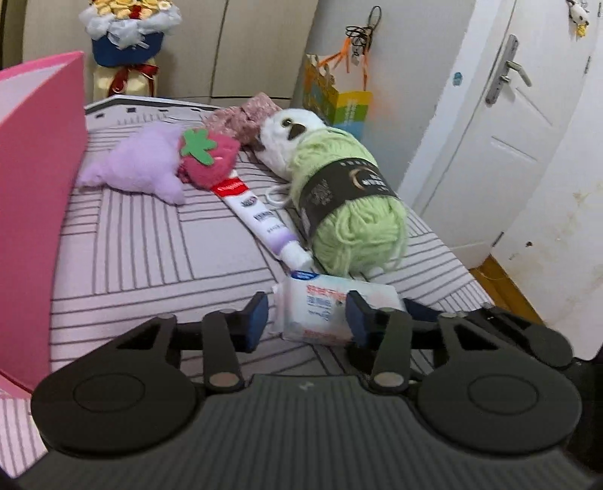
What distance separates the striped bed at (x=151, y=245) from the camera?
From the viewpoint of this photo, the striped bed at (x=151, y=245) is 18 centimeters away.
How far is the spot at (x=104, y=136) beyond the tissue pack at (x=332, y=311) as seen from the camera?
Along the optical axis, the spot at (x=104, y=136) lies beyond the tissue pack at (x=332, y=311) by 10 centimeters.
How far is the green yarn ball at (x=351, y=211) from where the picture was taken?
Measured from the camera, the green yarn ball at (x=351, y=211) is 18 centimeters away.
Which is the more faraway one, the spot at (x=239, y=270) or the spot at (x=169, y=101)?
From the camera's viewpoint, the farther of the spot at (x=239, y=270) and the spot at (x=169, y=101) is the spot at (x=169, y=101).
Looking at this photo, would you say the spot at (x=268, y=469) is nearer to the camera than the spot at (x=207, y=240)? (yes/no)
yes
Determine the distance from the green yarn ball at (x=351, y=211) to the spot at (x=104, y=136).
The green yarn ball at (x=351, y=211) and the spot at (x=104, y=136) are 31 centimeters apart.
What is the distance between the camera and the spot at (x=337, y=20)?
The spot at (x=337, y=20) is at a depth of 79 centimeters.
